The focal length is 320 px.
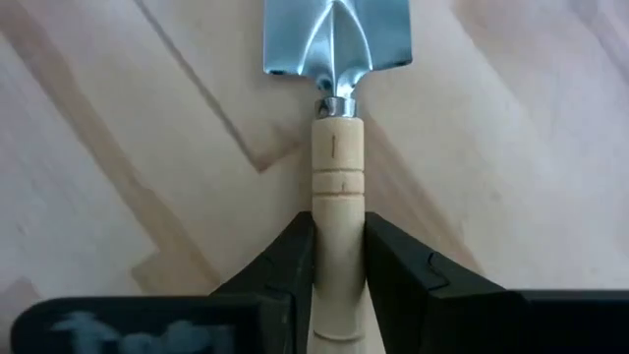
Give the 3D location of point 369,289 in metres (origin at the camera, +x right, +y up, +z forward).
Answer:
(0.017, -0.035, 0.098)

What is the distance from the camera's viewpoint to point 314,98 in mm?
112

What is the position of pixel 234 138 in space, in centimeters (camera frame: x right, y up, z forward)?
(-2.8, 1.3, 11.3)

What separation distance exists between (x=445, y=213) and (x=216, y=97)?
0.299ft

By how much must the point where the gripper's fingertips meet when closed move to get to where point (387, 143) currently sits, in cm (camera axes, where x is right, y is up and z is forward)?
(1.6, 3.0, 0.4)

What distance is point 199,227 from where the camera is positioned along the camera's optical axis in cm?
11.4

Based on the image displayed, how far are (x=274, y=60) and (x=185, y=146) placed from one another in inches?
1.71

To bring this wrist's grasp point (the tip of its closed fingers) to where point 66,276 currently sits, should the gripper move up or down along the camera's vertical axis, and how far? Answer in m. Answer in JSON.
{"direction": "down", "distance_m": 0.019}

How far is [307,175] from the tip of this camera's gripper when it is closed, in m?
0.022

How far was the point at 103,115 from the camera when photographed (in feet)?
0.369

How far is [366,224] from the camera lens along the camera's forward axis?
9.7 centimetres

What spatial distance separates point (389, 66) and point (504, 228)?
7.1 cm

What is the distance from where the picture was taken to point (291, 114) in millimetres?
112

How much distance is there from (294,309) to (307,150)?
6.4cm

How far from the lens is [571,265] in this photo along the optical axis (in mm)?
114

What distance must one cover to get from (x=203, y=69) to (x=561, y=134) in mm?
130

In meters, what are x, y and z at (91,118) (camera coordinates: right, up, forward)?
(-0.079, 0.020, 0.113)

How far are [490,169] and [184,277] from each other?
0.381ft

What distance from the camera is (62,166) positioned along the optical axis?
4.45 inches

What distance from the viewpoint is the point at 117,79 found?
112mm

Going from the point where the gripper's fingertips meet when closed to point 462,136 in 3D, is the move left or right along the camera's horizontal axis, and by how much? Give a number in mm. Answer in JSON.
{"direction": "right", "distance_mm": 43}

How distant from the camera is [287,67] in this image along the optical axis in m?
0.104
